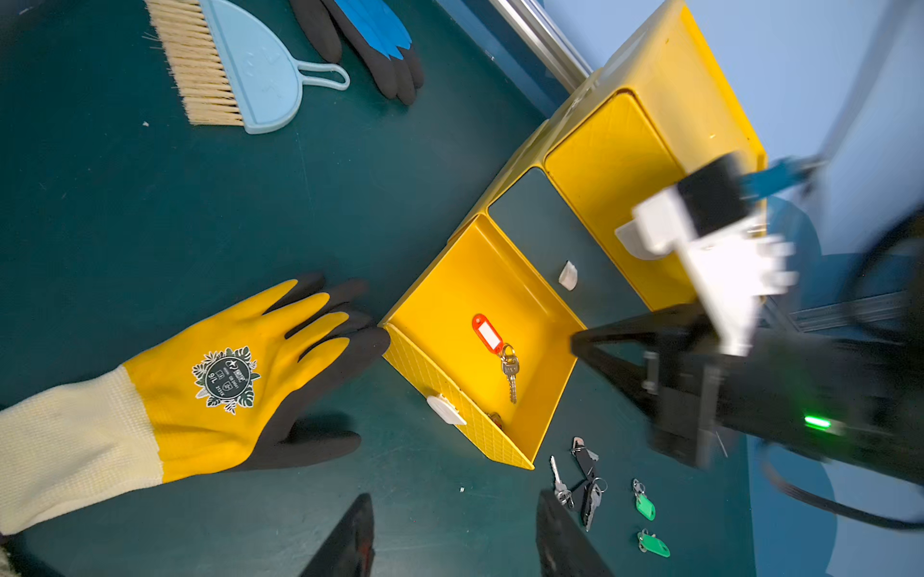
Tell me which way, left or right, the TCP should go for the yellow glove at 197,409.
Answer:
For the yellow glove at 197,409, it's left.
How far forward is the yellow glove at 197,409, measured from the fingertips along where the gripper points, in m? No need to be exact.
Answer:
Estimated 0.09 m.
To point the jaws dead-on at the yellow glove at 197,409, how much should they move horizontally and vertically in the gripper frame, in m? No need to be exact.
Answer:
To line the gripper up with the yellow glove at 197,409 in its own frame, it should move 0.17 m to the left and 0.06 m down.
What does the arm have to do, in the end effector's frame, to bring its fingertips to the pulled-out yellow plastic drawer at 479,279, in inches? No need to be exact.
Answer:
It's 1 in to the right, 2 in down and 11 in forward in the gripper's frame.
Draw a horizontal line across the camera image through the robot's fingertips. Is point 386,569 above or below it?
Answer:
In the camera image, point 386,569 is below the robot's fingertips.
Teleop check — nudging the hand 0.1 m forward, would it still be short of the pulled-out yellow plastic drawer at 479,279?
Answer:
Yep.
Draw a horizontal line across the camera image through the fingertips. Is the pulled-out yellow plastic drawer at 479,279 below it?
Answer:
Nope.
